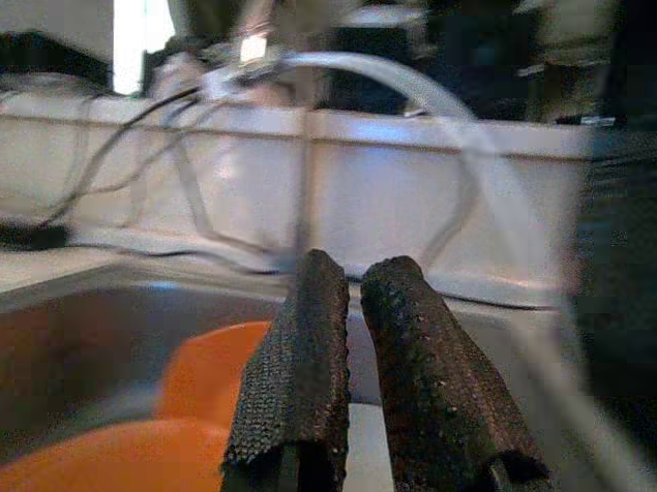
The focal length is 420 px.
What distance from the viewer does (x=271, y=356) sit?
66 mm

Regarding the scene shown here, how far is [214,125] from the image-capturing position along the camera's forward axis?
578 mm

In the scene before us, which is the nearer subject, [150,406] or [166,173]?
[150,406]

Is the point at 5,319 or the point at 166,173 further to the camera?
the point at 166,173

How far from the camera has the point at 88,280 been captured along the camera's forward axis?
0.506m

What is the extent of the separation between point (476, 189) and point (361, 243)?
16.5 centimetres

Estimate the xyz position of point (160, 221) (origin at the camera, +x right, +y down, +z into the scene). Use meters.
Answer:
(-0.257, -0.037, 0.635)

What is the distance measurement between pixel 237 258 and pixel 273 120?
0.200 m

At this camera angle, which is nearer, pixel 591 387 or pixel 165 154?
pixel 591 387

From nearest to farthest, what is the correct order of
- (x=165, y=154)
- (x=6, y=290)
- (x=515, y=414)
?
(x=515, y=414) < (x=6, y=290) < (x=165, y=154)

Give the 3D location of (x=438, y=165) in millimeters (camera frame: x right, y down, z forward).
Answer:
(141, -103, 533)

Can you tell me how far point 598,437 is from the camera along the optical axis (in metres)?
0.262

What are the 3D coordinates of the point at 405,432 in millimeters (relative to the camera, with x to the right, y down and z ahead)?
(12, 29, 64)

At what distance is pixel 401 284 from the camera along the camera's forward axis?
8.6 centimetres

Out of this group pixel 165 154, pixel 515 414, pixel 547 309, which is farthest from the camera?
pixel 165 154

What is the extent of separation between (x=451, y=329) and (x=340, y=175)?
0.502m

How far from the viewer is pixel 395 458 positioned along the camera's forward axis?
65 mm

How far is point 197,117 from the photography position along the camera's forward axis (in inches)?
22.79

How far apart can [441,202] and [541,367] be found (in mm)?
245

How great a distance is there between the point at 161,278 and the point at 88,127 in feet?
0.941

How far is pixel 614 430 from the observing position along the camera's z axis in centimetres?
27.0

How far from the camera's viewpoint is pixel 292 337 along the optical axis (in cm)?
6.8

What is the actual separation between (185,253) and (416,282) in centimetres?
57.8
